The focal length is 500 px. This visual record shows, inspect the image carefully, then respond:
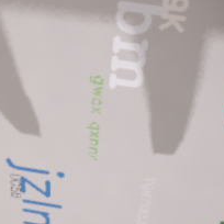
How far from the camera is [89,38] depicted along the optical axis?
0.416ft

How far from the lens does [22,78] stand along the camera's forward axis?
0.137 meters

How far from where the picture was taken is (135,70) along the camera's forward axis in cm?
13.1

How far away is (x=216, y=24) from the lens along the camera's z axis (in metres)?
0.120

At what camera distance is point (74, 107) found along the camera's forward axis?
0.140m
